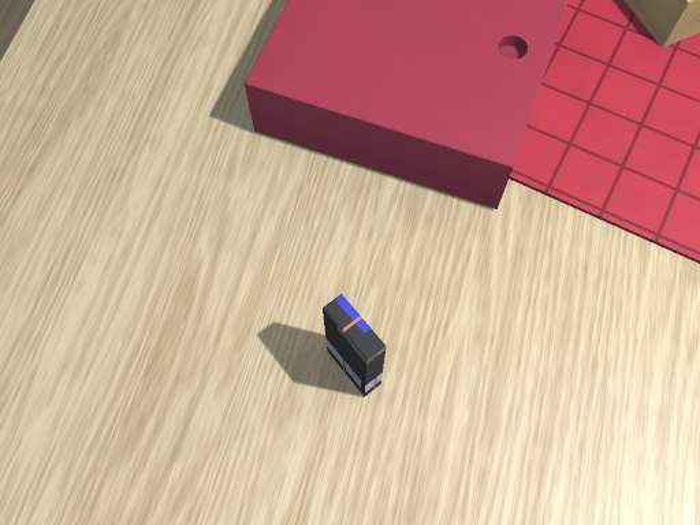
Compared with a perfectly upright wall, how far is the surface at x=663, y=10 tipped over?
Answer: 0 degrees
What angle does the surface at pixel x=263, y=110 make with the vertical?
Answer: 0 degrees
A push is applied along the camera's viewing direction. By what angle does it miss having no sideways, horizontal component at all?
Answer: 24 degrees
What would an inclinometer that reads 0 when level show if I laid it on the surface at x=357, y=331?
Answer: 1 degree
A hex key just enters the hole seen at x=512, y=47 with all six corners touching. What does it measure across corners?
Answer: 1.4 centimeters
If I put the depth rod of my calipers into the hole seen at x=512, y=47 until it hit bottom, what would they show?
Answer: 0.7 centimeters
